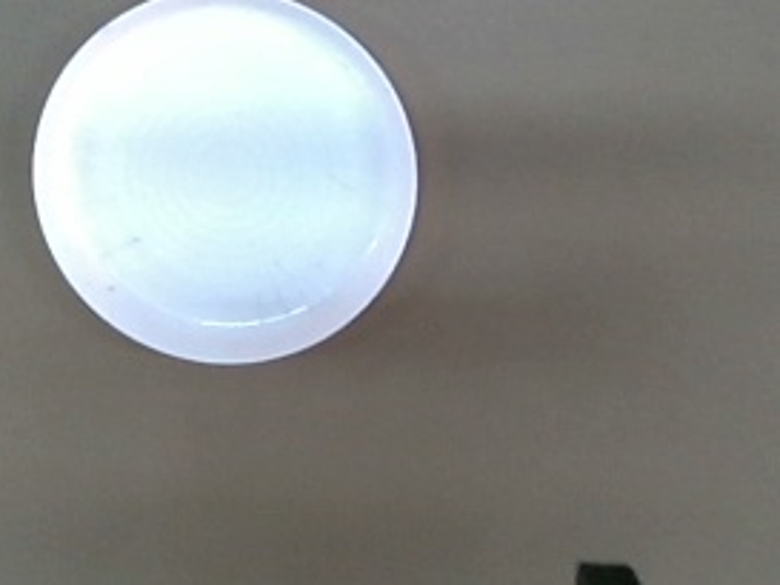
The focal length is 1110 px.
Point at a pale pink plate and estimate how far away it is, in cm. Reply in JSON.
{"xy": [227, 175], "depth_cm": 54.5}
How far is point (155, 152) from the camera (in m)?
0.544
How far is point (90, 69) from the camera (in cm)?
53.0
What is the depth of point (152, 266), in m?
0.555
